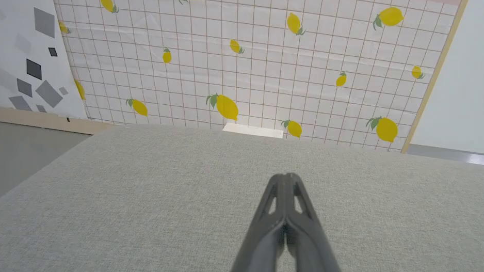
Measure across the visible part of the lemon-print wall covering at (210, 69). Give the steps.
True size ≈ 127.2 cm
Opposite edges: (72, 69), (434, 69)
Size in pixels = 434 − 72 = 362 px
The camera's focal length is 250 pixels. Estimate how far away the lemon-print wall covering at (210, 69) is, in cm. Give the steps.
Distance from the camera = focal length × true size ÷ size in pixels = 250 × 127.2 ÷ 362 = 87.8 cm
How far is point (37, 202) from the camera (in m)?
0.269
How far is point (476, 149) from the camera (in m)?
1.135
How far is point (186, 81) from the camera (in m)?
0.903
